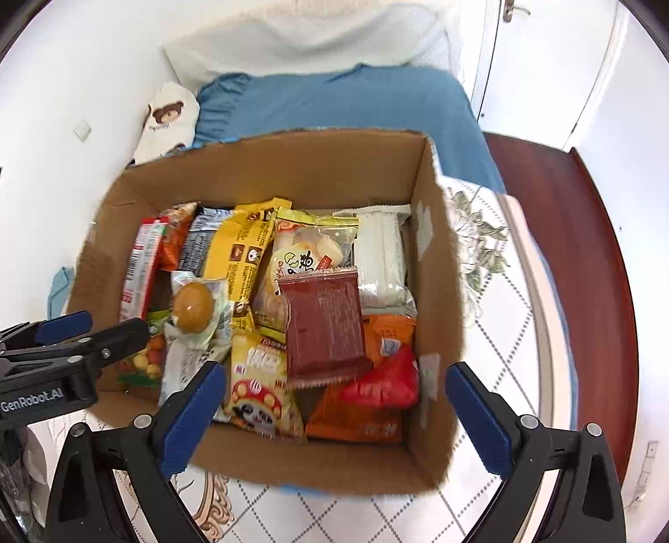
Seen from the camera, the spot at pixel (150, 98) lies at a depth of 0.925 m.
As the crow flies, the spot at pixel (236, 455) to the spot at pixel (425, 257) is 0.203 m.
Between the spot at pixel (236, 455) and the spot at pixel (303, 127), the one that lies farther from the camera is the spot at pixel (303, 127).
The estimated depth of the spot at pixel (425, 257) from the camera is 0.210 m.
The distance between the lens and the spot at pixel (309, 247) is 0.233 m.
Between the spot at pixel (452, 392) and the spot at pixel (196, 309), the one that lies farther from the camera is the spot at pixel (196, 309).
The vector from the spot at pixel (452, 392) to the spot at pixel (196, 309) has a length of 0.200 m.
